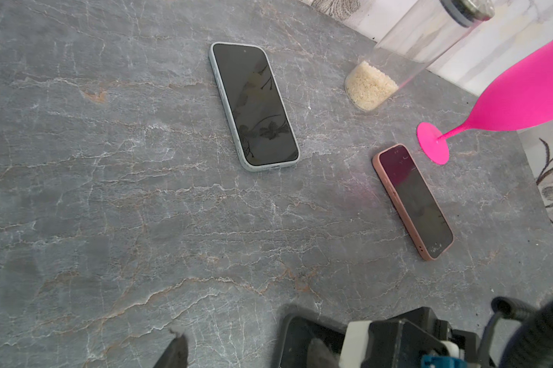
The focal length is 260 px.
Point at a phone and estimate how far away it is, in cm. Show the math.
Position in the image: (264, 137)
Endpoints: (233, 43), (273, 167)
Size in pixels = sqrt((273 - 233)^2 + (167 - 43)^2) = 130 px
True size: about 15.1 cm
Distance = focal length * true size / size in pixels = 260 * 15.1 / 130 = 30.2 cm
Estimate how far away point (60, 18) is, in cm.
24.2
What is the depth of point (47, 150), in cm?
20.4
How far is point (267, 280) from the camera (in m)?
0.243
